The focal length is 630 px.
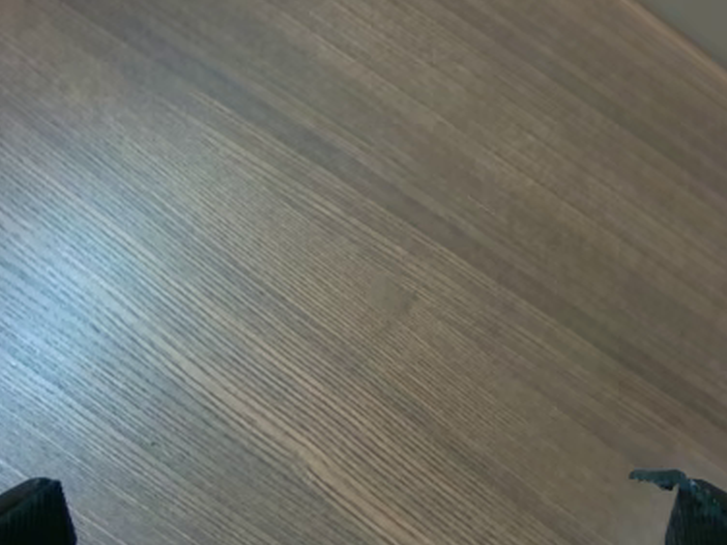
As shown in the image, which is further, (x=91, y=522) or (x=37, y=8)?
(x=37, y=8)

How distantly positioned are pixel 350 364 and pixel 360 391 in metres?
0.013

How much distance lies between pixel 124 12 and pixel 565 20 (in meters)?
0.263

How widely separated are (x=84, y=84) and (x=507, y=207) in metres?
0.221

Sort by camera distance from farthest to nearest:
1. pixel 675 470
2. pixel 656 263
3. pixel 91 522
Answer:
1. pixel 656 263
2. pixel 675 470
3. pixel 91 522

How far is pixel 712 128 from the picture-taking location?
39.6 centimetres

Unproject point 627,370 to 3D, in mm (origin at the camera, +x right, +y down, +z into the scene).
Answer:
(135, 50, 317)

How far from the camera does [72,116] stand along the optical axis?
297 millimetres

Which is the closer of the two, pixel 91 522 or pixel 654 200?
pixel 91 522

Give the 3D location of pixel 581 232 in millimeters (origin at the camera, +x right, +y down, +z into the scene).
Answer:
(119, -22, 341)

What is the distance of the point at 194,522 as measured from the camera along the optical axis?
245mm

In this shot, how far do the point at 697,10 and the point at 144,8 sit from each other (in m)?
0.349

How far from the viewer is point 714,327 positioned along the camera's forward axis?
33.9cm

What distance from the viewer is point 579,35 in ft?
1.302

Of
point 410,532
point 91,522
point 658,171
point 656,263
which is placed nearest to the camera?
point 91,522

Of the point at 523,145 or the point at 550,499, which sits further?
the point at 523,145

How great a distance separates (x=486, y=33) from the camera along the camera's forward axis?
14.90 inches

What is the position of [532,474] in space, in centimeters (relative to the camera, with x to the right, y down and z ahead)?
(7.8, 9.3, 28.5)

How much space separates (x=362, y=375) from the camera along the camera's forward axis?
0.283 meters

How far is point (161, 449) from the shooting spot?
252 mm

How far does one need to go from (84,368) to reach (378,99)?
0.199m

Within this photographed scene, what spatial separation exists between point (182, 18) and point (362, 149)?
11.7cm

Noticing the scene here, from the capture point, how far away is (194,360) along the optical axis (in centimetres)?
26.9
